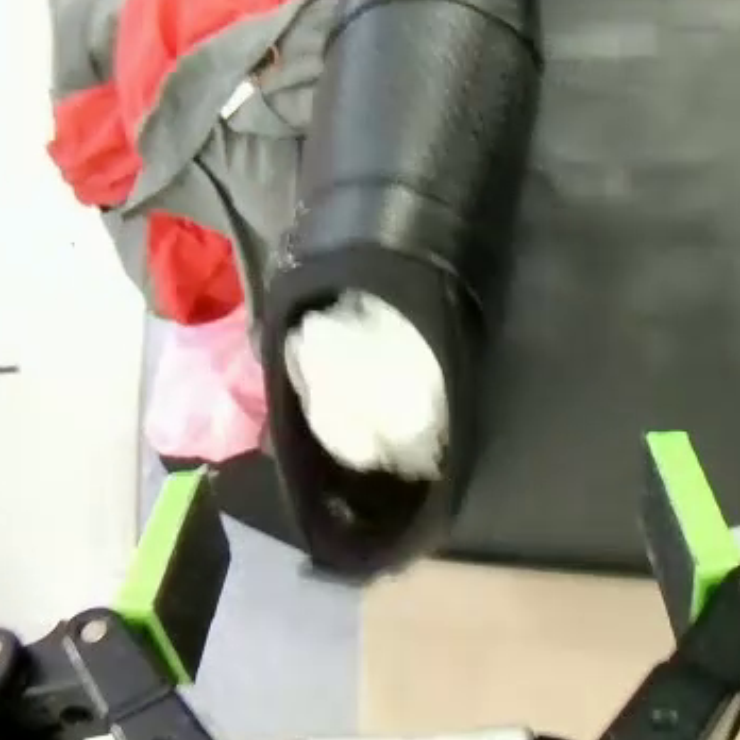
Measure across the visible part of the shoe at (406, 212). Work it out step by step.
Actual size ≈ 7.3 cm
Opposite edges: (298, 193), (511, 231)
Apparent size = √((511 − 298)² + (231 − 193)²) = 216 px
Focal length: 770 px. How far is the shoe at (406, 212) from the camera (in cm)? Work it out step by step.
Distance from the camera = focal length × actual size / apparent size = 770 × 7.3 / 216 = 26.0 cm
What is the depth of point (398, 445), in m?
0.27
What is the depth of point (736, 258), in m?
0.28
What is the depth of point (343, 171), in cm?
24.4
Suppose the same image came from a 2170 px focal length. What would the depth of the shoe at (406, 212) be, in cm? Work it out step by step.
Distance from the camera = focal length × actual size / apparent size = 2170 × 7.3 / 216 = 73.3 cm
